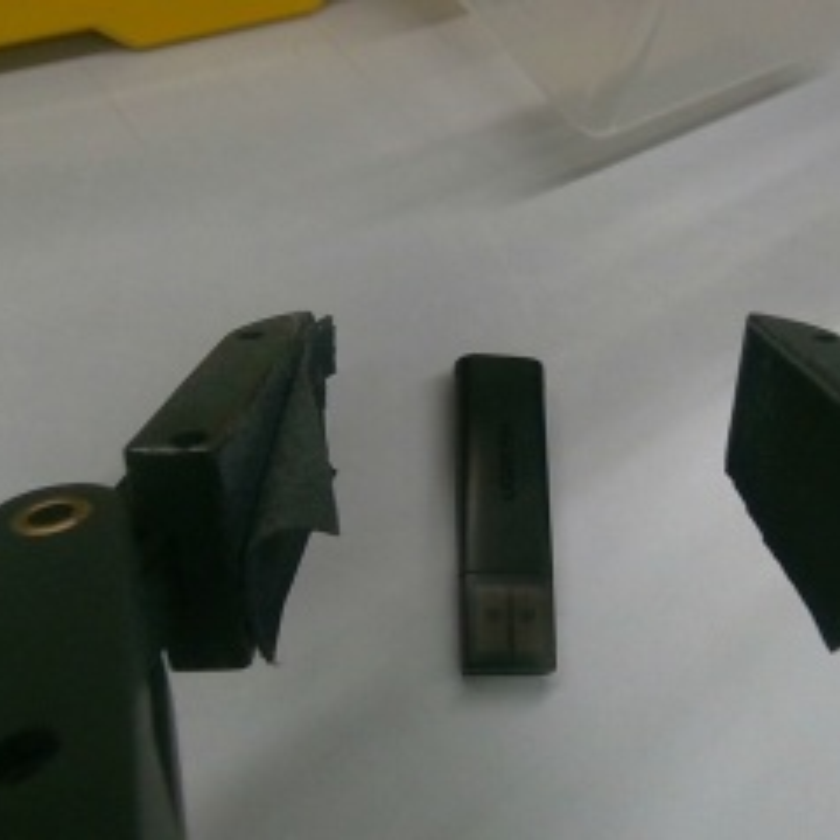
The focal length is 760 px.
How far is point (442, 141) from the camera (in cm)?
19.5
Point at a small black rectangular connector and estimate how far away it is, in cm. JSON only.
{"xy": [505, 582], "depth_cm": 13.4}
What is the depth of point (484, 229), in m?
0.183
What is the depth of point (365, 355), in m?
0.159
